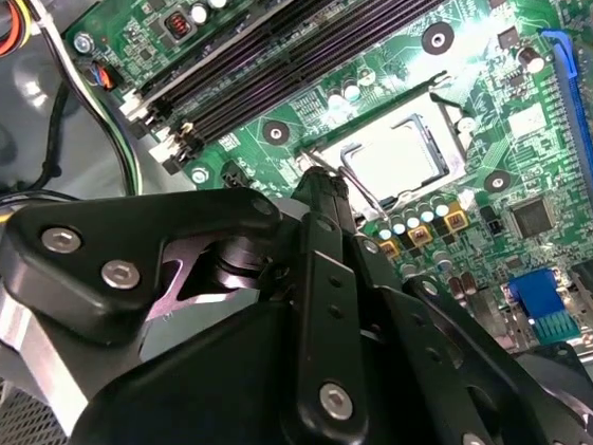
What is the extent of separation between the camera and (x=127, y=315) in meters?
0.070

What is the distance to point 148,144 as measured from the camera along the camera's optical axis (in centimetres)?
20.4

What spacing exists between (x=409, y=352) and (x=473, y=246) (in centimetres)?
16.0

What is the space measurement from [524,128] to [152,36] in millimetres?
161

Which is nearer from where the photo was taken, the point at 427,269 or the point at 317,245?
the point at 317,245

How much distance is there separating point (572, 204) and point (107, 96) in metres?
0.225

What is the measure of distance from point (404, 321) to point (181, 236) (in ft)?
0.171

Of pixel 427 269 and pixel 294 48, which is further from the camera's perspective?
pixel 427 269

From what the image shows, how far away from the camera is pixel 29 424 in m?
0.155

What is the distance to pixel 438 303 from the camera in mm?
114

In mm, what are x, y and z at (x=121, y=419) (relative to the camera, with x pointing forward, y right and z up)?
(54, -23, -26)

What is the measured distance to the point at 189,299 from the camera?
10.3 cm

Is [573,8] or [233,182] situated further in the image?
[233,182]

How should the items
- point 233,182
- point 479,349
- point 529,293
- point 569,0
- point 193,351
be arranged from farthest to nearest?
1. point 529,293
2. point 233,182
3. point 569,0
4. point 479,349
5. point 193,351

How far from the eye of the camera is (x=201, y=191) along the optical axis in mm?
107

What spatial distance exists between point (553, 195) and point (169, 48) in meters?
0.187

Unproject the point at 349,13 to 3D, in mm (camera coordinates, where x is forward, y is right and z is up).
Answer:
(155, 20, 78)

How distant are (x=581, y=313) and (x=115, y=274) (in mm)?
239

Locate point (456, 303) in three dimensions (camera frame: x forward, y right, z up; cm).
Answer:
(11.8, 4.5, -2.3)

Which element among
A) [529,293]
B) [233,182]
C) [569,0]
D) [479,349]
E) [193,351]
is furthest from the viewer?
[529,293]

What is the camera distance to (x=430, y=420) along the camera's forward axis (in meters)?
0.069

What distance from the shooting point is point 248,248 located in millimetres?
111

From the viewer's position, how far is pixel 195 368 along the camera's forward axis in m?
0.066
